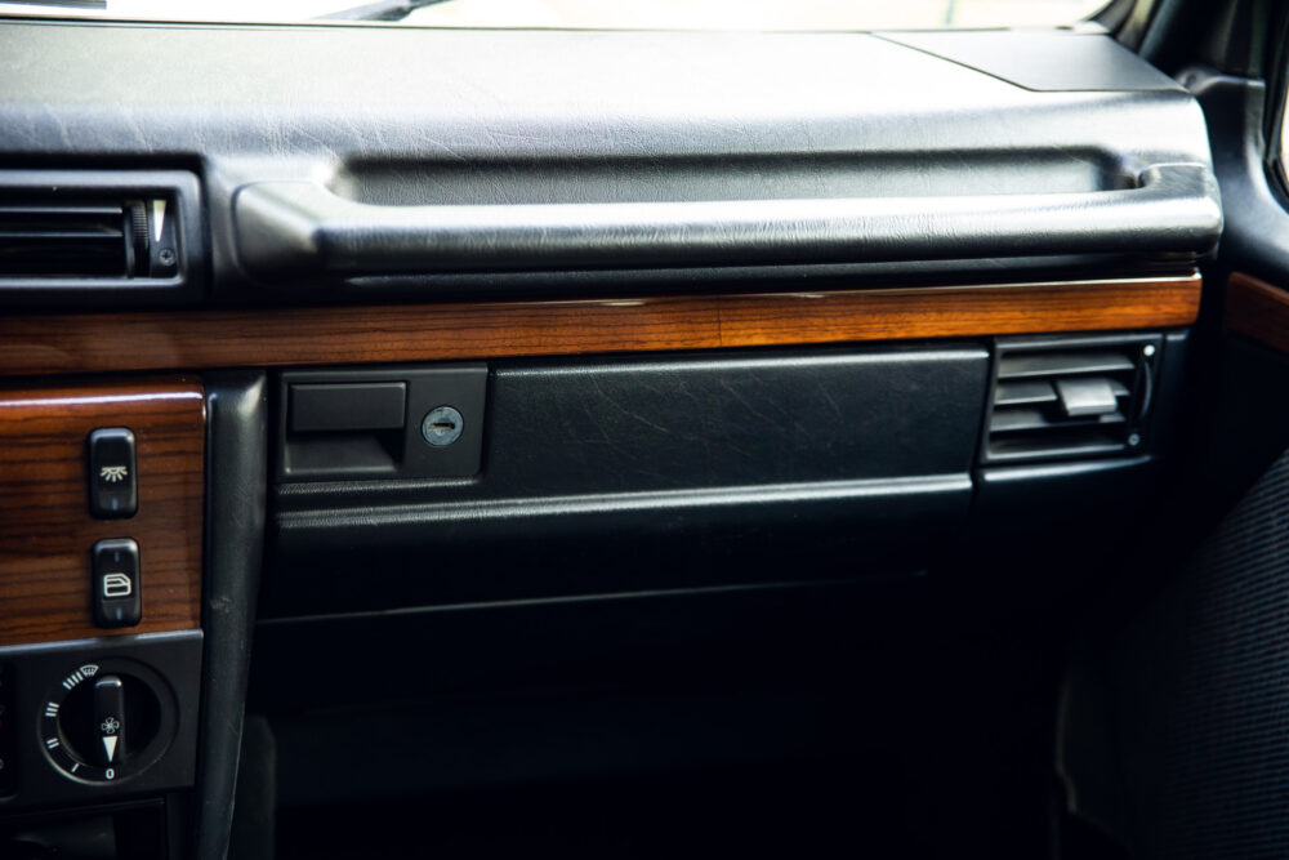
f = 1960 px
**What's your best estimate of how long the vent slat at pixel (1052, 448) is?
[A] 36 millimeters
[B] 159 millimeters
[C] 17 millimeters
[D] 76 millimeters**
D

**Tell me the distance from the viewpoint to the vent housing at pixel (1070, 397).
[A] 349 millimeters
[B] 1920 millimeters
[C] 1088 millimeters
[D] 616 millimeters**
C

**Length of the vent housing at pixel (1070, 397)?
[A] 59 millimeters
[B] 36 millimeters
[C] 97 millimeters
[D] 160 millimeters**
C

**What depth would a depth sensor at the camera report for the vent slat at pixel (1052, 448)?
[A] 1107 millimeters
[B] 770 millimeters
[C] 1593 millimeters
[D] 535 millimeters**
A

